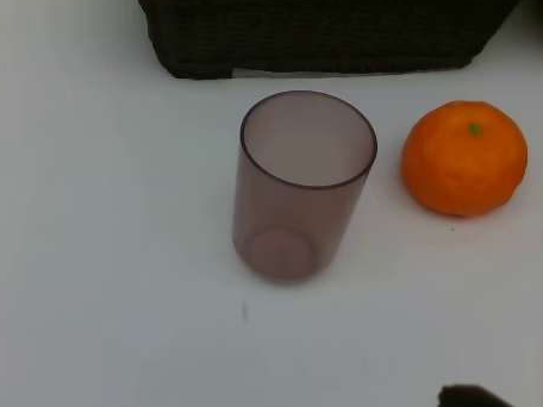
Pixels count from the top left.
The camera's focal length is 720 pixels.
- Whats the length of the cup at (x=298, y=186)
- Roughly 4.3 inches at its longest.
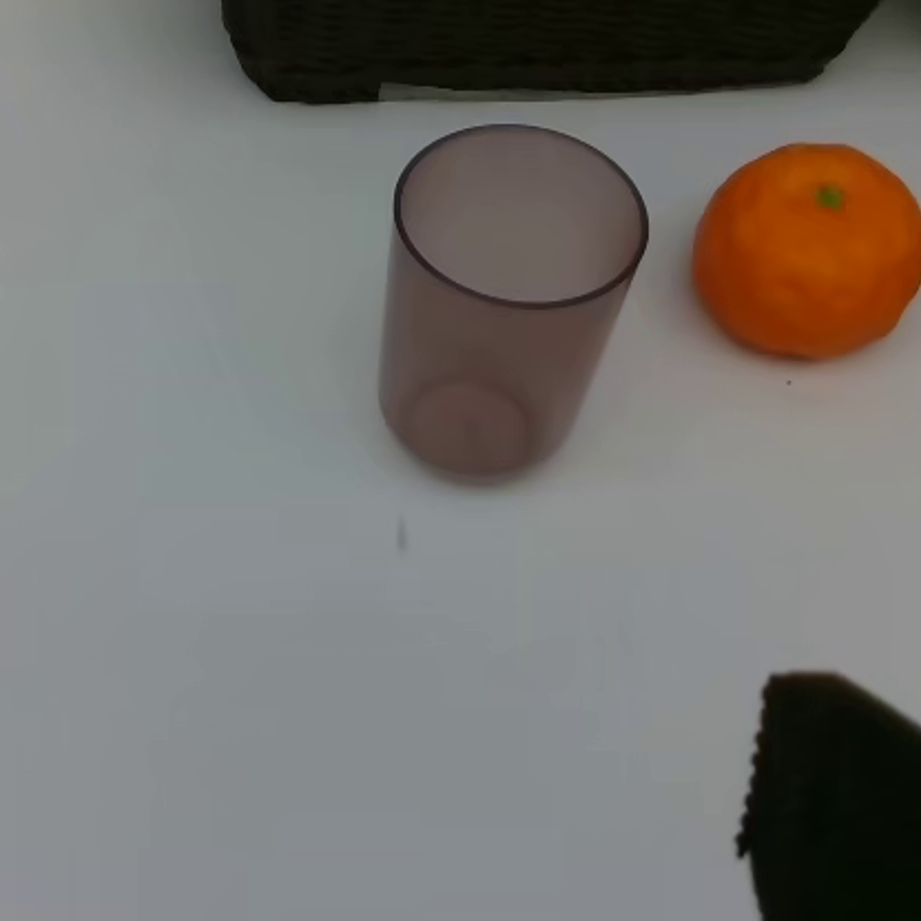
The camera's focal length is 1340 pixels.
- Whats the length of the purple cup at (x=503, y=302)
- Roughly 4.4 inches at its longest.
